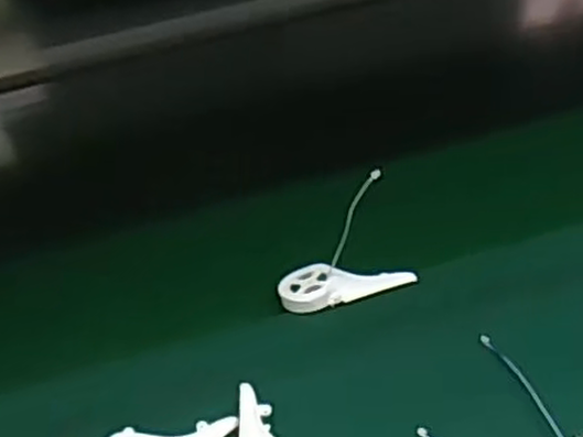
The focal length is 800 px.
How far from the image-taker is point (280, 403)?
19.45 inches

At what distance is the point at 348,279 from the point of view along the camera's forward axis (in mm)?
569

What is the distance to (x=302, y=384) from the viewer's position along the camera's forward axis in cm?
51.4

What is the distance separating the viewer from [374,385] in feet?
1.701

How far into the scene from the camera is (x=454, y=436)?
477 millimetres

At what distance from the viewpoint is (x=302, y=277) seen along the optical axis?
1.897ft
